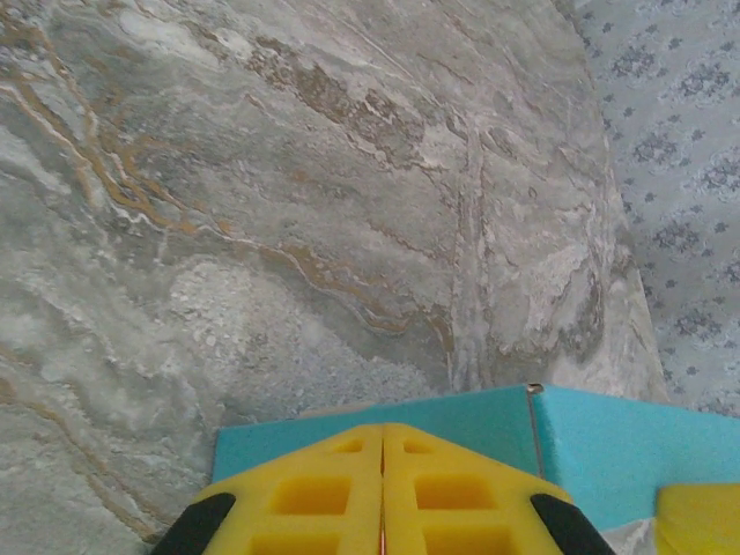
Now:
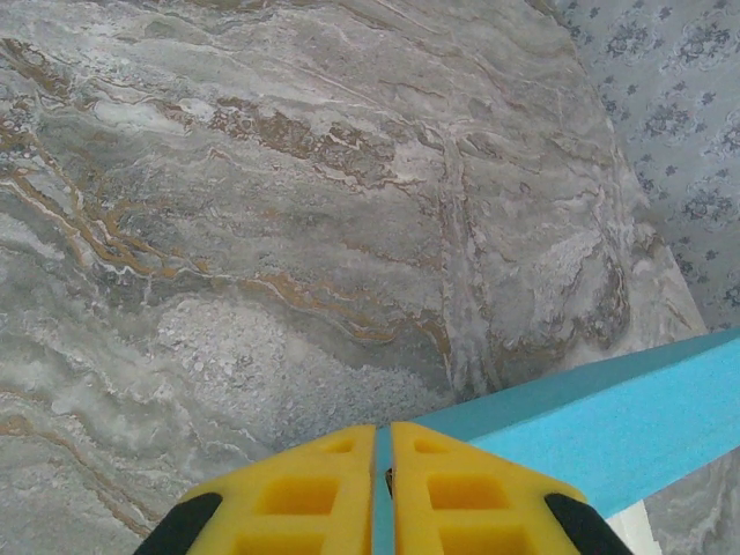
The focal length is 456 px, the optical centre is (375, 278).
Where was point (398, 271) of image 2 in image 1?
[415, 260]
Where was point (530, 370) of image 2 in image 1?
[518, 377]
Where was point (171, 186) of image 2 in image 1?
[199, 128]
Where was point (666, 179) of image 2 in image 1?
[644, 205]
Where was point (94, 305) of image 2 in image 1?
[100, 255]
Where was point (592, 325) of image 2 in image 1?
[573, 338]
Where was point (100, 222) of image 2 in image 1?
[115, 156]
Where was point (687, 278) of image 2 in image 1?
[647, 301]
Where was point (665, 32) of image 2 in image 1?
[670, 63]
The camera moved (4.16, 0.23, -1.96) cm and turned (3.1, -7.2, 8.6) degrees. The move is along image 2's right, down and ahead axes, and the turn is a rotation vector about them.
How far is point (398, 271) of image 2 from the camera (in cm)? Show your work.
Match in image 1: (415, 260)
Lens distortion: small
Without the rotation = (415, 260) rotated by (-3.1, 7.2, -8.6) degrees = (472, 274)
Disparity in x = 472 - 398 = 74 px
Pixels from centre = 472 - 375 = 97 px
Depth = (focal length * move right - pixels from centre * move ahead) / disparity = (456 * 4.16 - 97 * (-1.96)) / 74 = (1896.96 - (-190.12)) / 74 = 2087.08 / 74 = 28.2 cm
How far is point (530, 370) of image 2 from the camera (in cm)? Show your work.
Match in image 1: (518, 377)
Lens distortion: small
Without the rotation = (518, 377) rotated by (-3.1, 7.2, -8.6) degrees = (602, 380)
Disparity in x = 602 - 530 = 72 px
Pixels from centre = 602 - 375 = 227 px
Depth = (focal length * move right - pixels from centre * move ahead) / disparity = (456 * 4.16 - 227 * (-1.96)) / 72 = (1896.96 - (-444.92)) / 72 = 2341.88 / 72 = 32.5 cm
